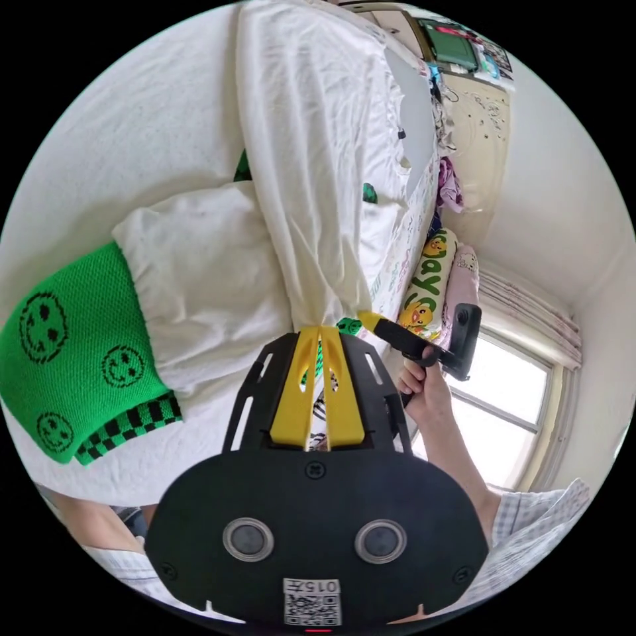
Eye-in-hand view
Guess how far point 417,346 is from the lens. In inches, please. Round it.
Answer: about 9 in
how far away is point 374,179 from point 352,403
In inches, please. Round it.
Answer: about 11 in
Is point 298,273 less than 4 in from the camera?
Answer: nope
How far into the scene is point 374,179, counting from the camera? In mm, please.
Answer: about 199 mm
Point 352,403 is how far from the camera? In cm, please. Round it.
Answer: about 7 cm
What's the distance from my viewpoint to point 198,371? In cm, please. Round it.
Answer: about 9 cm
